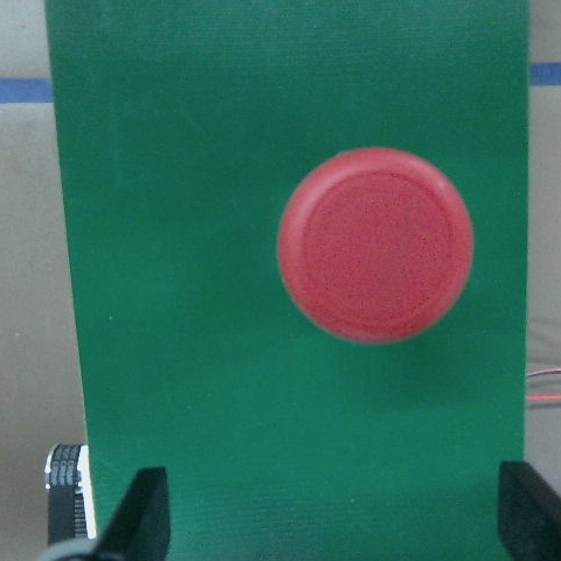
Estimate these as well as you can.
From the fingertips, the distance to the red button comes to 6.9 cm.
